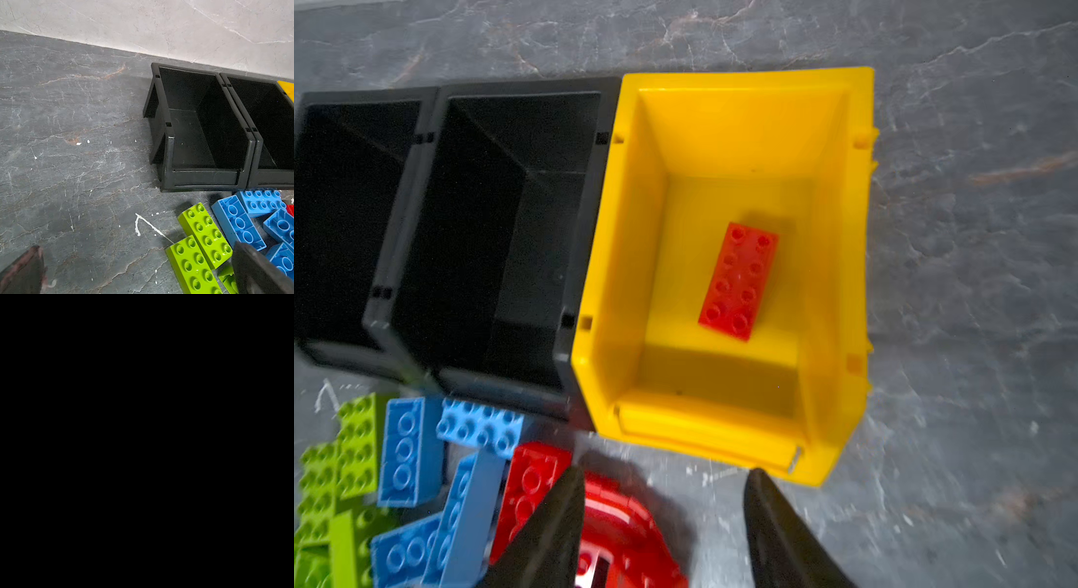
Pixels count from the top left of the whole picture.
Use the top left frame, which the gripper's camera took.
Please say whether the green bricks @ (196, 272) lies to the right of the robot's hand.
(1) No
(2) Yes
(2) Yes
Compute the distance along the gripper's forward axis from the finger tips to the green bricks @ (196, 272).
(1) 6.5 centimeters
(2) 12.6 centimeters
(1) 6.5 centimeters
